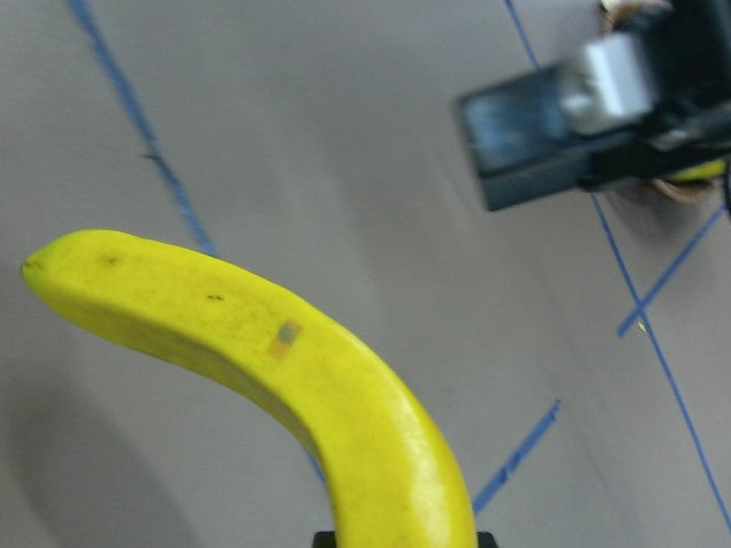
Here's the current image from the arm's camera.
The depth of pixel (435, 413) is 13.9 inches.
The 3D distance between pixel (28, 195) and pixel (418, 306) comes to 9.1 inches.
The nearer to the camera, of pixel (493, 379) and pixel (104, 303), is pixel (104, 303).
